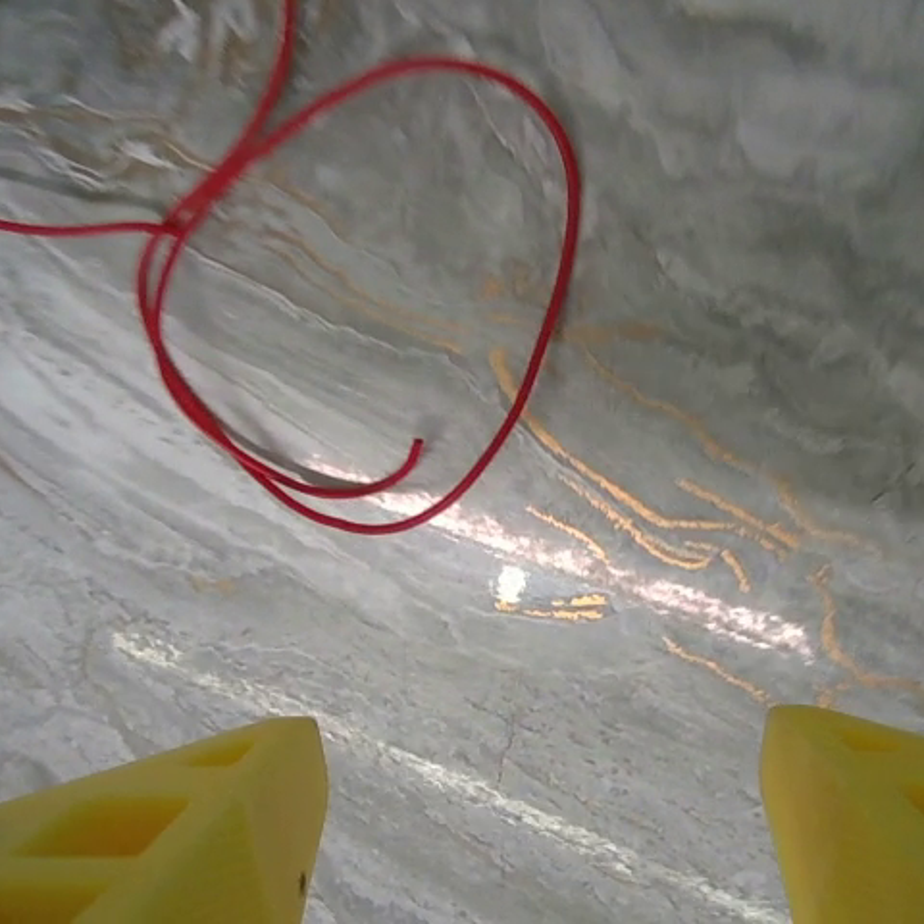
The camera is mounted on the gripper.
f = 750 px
What is the depth gap between the gripper fingertips and the marble, along the approach direction only? Roughly is fine. -> Looks like 0.04 meters.
Does aligning the hand with the marble involve moving right? Reply YES or NO. -> YES
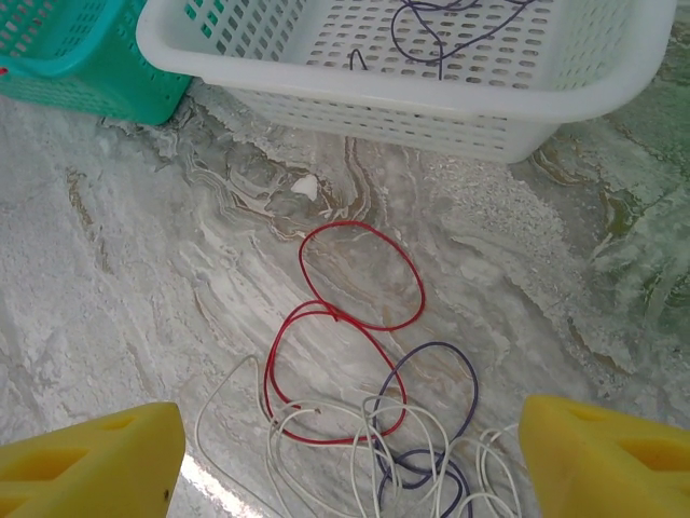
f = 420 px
What is the depth gap between the gripper fingertips and the white basket at 574,58, along the approach direction only? Roughly is fine. -> Looks like 0.20 meters.
Does aligning the hand with the teal basket at 70,54 involve moving right? Reply YES or NO. -> NO
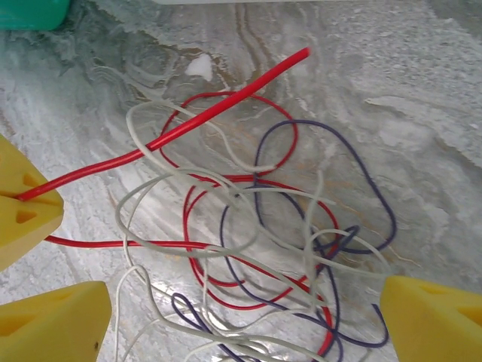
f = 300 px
What is the depth gap between the gripper fingertips and the teal basket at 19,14, along the approach direction only? Roughly is fine. -> Looks like 0.19 meters.
Does aligning the hand with the teal basket involve moving right? Reply YES or NO. -> NO
